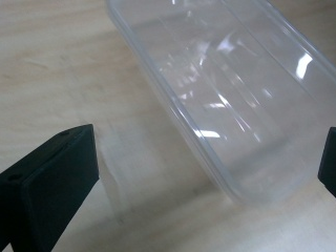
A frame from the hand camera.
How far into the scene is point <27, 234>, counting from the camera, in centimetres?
~5.9 centimetres.
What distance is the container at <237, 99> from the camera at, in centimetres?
~20.5 centimetres.
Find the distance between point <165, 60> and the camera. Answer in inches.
~8.6 inches.
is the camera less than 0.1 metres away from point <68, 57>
No.
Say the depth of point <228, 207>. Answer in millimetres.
~163 millimetres.
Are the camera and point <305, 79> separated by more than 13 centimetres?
Yes.
